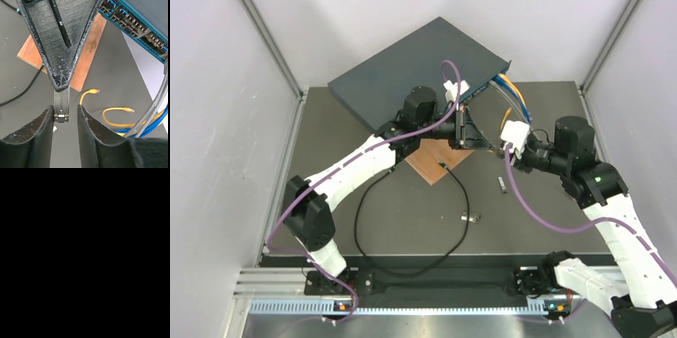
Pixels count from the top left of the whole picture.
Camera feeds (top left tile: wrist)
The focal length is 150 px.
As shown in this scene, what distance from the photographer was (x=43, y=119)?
100 millimetres

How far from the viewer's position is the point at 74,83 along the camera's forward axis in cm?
47.9

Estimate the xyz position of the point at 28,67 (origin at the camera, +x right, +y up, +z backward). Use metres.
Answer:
(-0.162, 0.049, -0.426)

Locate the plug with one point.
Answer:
(61, 103)

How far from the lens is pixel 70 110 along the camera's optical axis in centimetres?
46.0

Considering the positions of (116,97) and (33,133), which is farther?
(116,97)

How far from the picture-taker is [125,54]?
2.123 feet

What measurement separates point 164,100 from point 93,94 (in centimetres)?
32.1

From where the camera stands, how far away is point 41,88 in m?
0.429

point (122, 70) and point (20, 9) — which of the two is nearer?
point (20, 9)

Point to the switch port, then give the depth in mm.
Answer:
(137, 26), 242 mm

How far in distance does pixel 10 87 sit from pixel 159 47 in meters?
0.355

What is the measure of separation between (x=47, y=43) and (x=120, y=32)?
1.994 ft

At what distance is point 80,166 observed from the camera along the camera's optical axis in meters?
0.432

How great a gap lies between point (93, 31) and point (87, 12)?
481mm

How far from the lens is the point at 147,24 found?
0.238 m

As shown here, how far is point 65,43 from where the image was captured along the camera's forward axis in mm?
121

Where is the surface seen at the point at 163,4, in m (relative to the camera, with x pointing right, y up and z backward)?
(0.132, 0.133, -0.266)

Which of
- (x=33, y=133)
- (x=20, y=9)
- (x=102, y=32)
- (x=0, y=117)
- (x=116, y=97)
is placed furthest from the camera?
(x=102, y=32)
